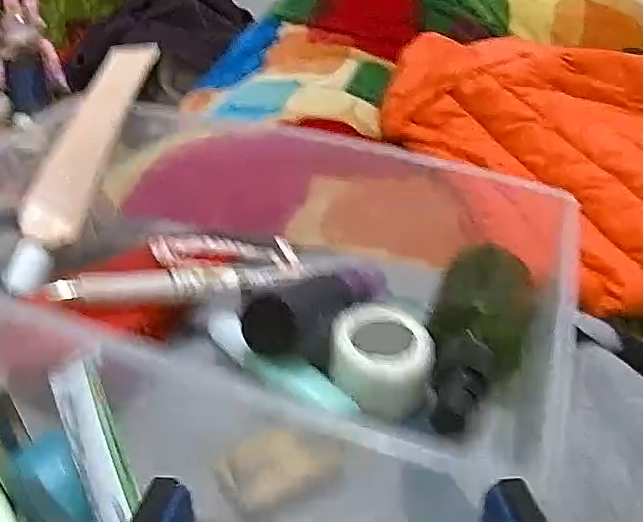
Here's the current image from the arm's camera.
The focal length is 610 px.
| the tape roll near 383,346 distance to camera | 232 millimetres |
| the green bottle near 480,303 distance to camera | 231 millimetres |
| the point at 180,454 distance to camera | 167 millimetres |
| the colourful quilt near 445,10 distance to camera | 818 millimetres |
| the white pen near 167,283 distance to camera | 252 millimetres |
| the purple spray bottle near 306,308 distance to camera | 227 millimetres |
